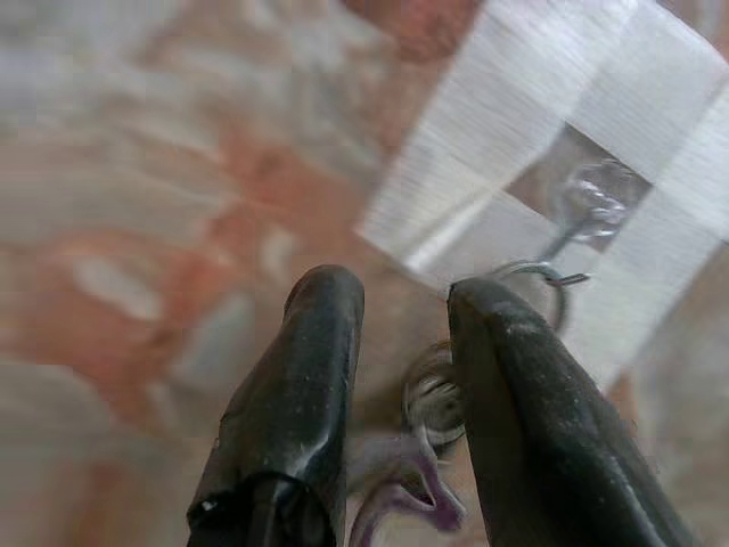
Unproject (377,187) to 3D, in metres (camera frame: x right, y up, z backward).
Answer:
(0.004, 0.021, -0.118)

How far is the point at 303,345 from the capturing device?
0.07 meters

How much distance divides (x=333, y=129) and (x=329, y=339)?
0.06m

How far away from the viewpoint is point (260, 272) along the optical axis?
0.390ft

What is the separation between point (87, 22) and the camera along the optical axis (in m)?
0.10

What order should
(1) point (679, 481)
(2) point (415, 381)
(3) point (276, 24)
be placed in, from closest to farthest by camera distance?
1. (3) point (276, 24)
2. (2) point (415, 381)
3. (1) point (679, 481)

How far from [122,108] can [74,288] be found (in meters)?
0.05

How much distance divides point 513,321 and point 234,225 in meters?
0.07

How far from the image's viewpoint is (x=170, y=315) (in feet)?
0.39

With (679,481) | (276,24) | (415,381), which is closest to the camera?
(276,24)

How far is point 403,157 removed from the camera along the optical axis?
11.8 cm

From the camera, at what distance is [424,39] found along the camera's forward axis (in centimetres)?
11.1

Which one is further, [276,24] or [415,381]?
[415,381]

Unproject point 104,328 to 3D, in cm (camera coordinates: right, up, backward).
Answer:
(-6.7, -1.6, -11.8)

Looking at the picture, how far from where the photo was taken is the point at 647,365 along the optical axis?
14.6cm

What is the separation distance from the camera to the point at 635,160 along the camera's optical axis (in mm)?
121

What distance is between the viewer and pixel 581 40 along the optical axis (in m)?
0.11

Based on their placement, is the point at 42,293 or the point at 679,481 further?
the point at 679,481

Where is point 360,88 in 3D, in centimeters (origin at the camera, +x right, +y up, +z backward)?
(0.0, 4.4, -11.2)

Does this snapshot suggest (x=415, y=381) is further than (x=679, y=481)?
No

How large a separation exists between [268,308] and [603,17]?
115 mm

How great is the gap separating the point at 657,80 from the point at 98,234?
0.487ft

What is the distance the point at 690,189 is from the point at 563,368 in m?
0.10
